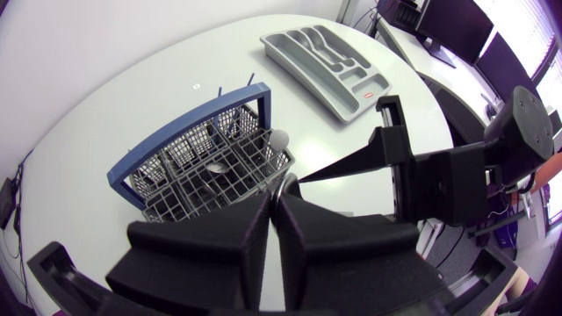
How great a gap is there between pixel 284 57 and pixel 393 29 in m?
0.99

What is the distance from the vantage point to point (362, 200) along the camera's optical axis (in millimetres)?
382

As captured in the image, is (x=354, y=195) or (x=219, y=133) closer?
(x=219, y=133)

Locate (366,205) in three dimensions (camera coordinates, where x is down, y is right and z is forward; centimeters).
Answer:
(13.4, 20.0, 37.7)

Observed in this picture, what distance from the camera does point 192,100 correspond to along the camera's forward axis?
464 mm

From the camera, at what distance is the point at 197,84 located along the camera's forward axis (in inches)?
19.40

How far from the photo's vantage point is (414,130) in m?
0.51

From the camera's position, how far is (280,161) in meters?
0.29

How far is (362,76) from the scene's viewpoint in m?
0.56

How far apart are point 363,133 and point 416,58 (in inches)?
30.12

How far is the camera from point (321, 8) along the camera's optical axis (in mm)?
979

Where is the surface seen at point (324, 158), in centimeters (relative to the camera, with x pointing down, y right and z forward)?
(3.3, 11.3, 42.3)

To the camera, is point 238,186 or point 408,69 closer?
point 238,186

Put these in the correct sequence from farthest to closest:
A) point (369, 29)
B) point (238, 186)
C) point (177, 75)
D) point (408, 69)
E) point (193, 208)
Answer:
point (369, 29) → point (408, 69) → point (177, 75) → point (238, 186) → point (193, 208)

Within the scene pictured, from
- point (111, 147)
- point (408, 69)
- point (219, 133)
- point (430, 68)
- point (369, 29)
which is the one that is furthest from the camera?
point (369, 29)

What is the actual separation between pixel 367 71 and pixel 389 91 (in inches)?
4.68

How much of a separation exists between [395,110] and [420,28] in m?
1.13

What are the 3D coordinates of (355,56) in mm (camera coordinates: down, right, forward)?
(-300, 285, 601)

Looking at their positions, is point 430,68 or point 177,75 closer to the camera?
point 177,75

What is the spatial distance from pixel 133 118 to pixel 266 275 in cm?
47.4

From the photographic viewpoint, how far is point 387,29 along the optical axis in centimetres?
92.4

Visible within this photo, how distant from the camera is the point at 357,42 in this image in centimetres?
72.4

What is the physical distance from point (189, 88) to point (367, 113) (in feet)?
1.61
